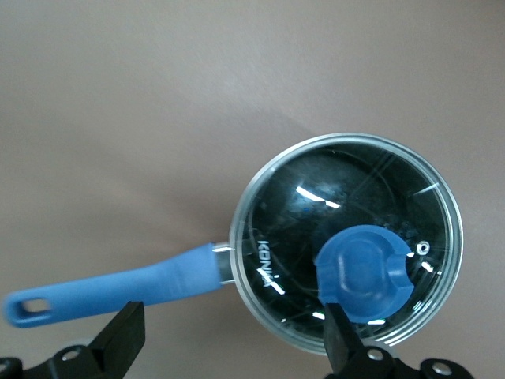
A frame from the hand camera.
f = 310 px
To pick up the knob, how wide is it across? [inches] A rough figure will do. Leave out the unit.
2
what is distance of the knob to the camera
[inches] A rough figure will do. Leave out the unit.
7
